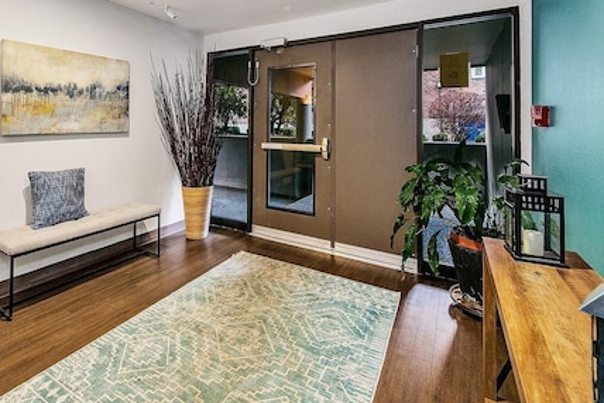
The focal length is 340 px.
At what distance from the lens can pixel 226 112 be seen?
161 inches

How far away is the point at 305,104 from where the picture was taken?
3588 millimetres

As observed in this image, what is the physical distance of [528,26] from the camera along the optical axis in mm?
2574

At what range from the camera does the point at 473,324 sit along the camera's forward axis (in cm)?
241

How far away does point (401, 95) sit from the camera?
308cm

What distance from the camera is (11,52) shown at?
2163mm

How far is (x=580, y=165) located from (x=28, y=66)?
11.5 ft

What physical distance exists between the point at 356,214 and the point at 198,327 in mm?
1889

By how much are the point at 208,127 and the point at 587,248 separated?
10.5 ft

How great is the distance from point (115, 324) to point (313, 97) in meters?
2.68

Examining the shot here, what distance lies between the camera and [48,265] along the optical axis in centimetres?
263

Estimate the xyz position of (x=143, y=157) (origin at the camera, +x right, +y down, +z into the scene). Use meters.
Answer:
(-1.71, -0.49, 3.38)

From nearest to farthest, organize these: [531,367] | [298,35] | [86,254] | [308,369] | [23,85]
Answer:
[531,367] < [308,369] < [23,85] < [86,254] < [298,35]

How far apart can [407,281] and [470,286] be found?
0.60m

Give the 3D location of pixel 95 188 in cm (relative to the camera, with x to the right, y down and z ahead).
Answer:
(-193, -13, 293)

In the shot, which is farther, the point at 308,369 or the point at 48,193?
the point at 48,193

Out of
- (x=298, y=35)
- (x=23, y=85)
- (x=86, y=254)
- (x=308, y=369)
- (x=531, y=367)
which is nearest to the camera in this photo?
(x=531, y=367)

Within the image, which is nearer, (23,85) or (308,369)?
(308,369)

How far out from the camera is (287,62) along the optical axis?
3594 millimetres

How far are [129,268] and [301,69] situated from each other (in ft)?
8.60

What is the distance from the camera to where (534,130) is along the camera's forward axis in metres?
2.51

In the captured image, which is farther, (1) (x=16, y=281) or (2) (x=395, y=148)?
(2) (x=395, y=148)

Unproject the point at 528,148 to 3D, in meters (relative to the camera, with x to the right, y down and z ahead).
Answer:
(1.67, -0.42, 2.70)
